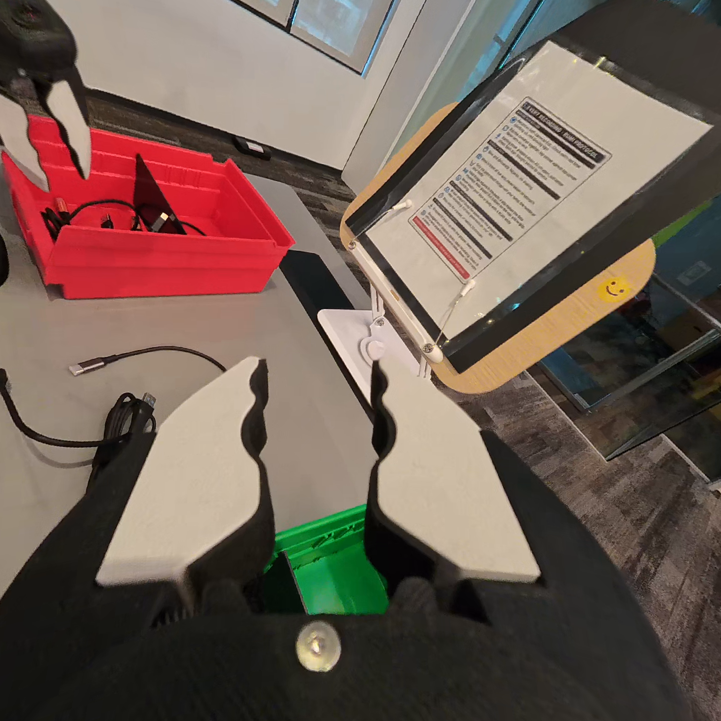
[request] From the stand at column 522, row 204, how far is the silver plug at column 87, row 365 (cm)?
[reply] Roughly 49.3 centimetres
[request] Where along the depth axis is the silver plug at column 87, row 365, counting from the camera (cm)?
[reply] Roughly 35.5 centimetres
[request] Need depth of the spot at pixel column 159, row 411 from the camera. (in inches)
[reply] Roughly 14.6 inches
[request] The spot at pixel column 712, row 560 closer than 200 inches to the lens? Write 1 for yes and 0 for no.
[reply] 1
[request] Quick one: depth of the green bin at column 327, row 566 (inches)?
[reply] Roughly 14.0 inches
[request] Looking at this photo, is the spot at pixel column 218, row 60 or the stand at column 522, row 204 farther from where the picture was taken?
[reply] The spot at pixel column 218, row 60
